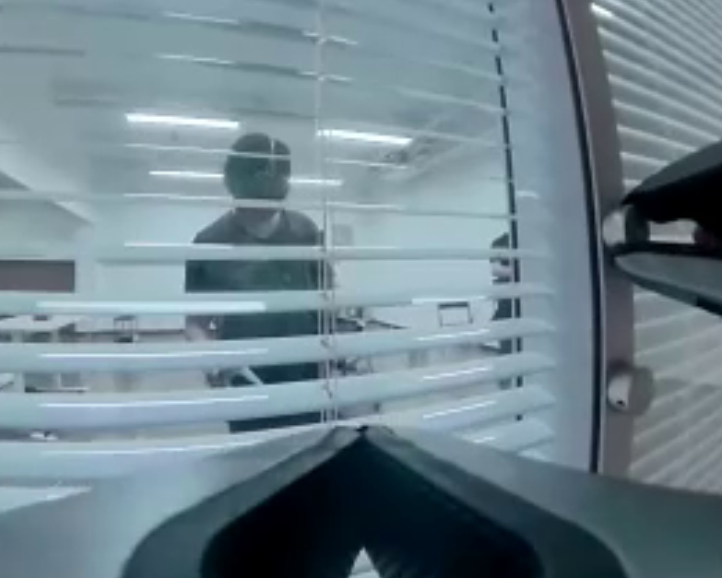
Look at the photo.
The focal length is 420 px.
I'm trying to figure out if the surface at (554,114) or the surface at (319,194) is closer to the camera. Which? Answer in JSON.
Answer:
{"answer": "surface at (319,194)"}
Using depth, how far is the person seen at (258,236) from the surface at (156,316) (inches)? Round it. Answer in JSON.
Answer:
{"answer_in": 2}
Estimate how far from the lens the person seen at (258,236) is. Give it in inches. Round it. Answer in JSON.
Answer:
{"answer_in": 7}
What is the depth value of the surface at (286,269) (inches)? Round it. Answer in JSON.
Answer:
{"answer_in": 7}
